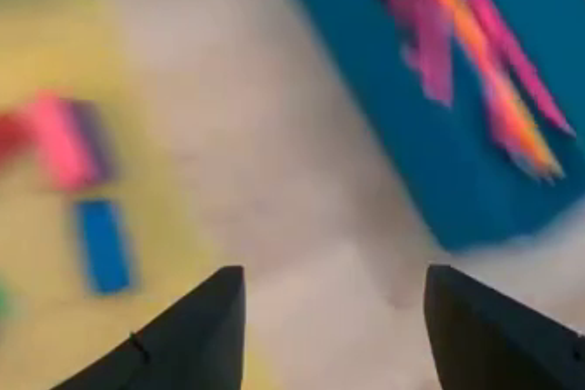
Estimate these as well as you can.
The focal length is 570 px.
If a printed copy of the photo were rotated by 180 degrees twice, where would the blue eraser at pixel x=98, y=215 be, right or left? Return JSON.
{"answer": "left"}
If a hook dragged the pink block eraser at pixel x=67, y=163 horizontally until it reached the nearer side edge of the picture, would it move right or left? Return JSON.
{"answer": "left"}
